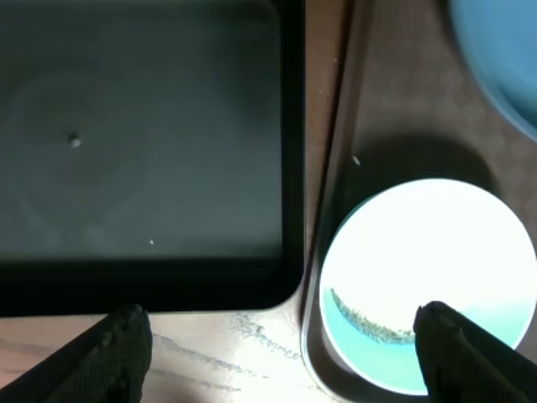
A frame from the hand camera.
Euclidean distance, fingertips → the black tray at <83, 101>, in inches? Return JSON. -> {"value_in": 8.3}
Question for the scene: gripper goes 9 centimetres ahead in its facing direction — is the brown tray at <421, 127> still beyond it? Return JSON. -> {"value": true}
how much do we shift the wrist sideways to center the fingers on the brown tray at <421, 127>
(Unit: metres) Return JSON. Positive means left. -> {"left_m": -0.089}
